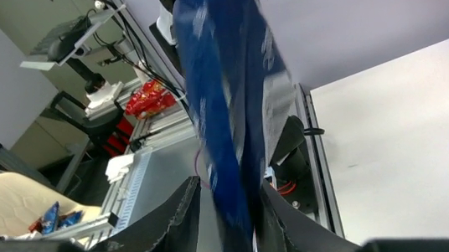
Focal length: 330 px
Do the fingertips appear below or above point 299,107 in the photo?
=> The fingertips appear below point 299,107 in the photo.
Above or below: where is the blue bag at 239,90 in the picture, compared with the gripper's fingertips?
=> In the picture, the blue bag at 239,90 is above the gripper's fingertips.
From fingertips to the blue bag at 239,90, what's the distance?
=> The blue bag at 239,90 is 5.6 cm away.
